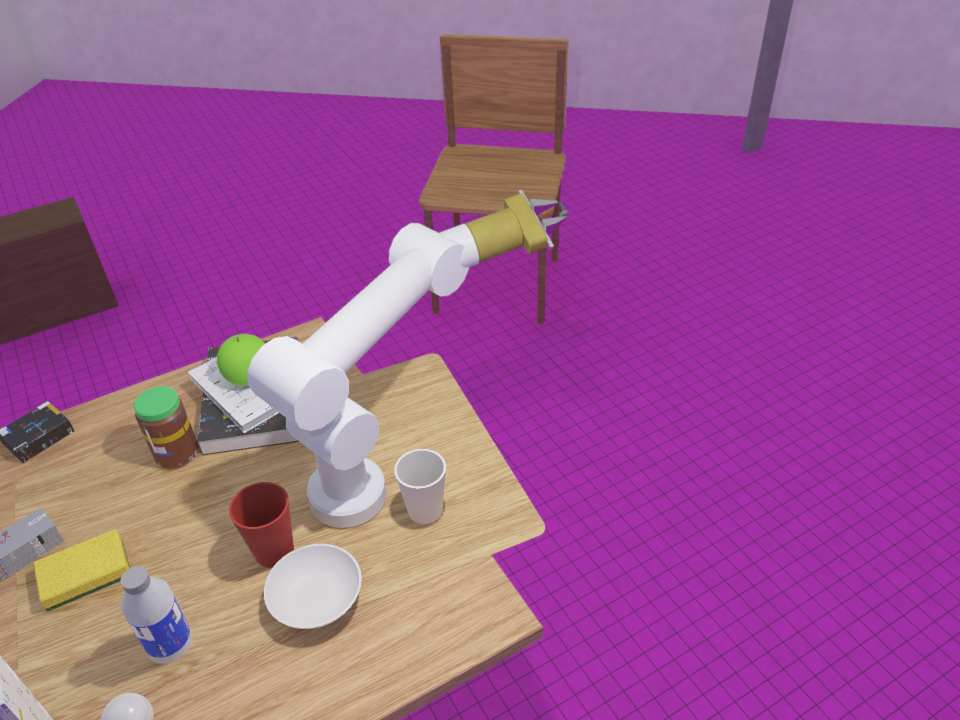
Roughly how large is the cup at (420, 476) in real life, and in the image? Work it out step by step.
Actual span ≈ 10.5 cm
Edge pixels: (420, 449), (420, 523)
Apparent span = 523 - 449 = 74 px
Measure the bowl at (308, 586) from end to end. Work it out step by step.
Actual span ≈ 12.4 cm
Edge pixels: (265, 586), (360, 586)
Apparent span = 360 - 265 = 95 px
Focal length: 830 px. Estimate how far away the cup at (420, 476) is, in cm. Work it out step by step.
Distance = focal length * actual span / apparent span = 830 * 10.5 / 74 = 117.8 cm
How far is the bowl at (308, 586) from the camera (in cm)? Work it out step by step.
Distance = focal length * actual span / apparent span = 830 * 12.4 / 95 = 108.3 cm
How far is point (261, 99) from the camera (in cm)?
439.5
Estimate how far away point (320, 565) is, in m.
1.122
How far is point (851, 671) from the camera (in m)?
1.925
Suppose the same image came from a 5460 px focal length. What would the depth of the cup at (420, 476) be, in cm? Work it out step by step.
Distance = focal length * actual span / apparent span = 5460 * 10.5 / 74 = 774.7 cm
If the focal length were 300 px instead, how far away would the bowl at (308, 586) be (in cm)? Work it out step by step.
Distance = focal length * actual span / apparent span = 300 * 12.4 / 95 = 39.2 cm
